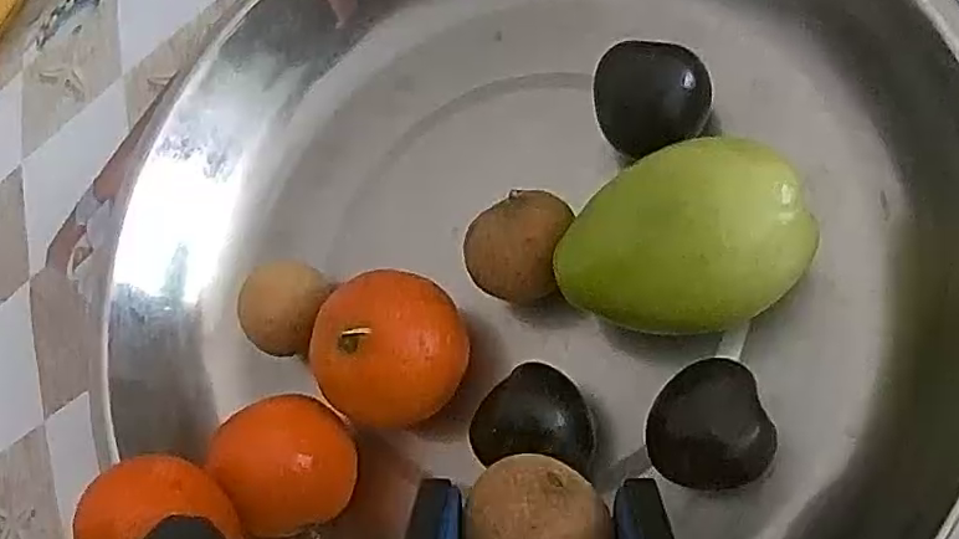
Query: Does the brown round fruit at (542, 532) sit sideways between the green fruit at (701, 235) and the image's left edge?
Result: Yes.
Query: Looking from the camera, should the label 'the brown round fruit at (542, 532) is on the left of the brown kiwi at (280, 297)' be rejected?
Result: Yes.
